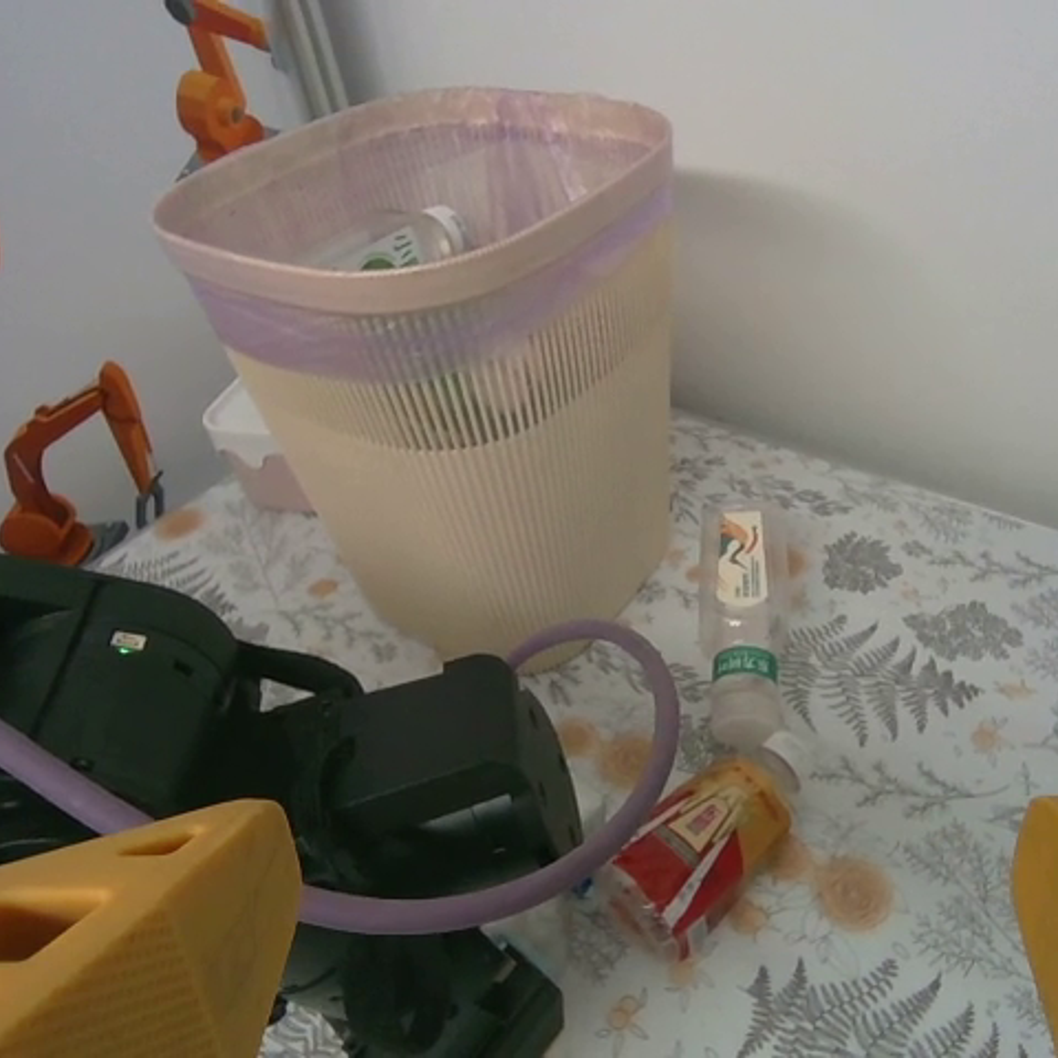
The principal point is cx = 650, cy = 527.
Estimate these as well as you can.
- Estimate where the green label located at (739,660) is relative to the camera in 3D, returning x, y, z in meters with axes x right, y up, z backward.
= (0.054, -0.080, -0.524)
